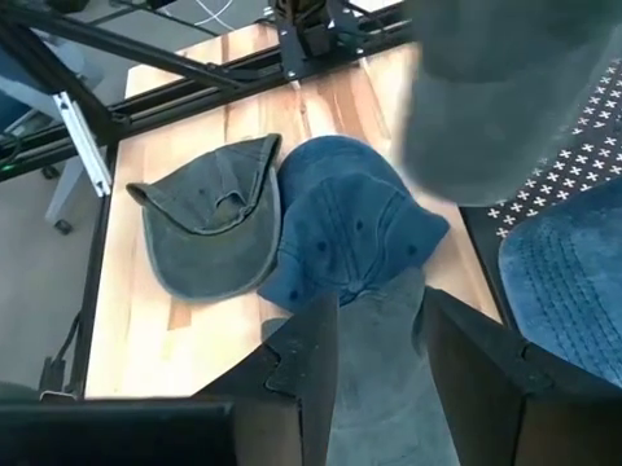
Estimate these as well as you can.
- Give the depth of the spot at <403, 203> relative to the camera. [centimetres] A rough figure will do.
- ~43 cm
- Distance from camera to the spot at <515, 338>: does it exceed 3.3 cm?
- yep
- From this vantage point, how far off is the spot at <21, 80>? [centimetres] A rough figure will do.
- ~144 cm
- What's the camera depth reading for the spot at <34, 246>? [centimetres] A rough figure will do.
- ~197 cm
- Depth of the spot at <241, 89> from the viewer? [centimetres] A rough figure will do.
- ~67 cm
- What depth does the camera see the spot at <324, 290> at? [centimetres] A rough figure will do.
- ~46 cm
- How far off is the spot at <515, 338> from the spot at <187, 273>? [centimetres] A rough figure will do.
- ~47 cm
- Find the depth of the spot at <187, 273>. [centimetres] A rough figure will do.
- ~51 cm
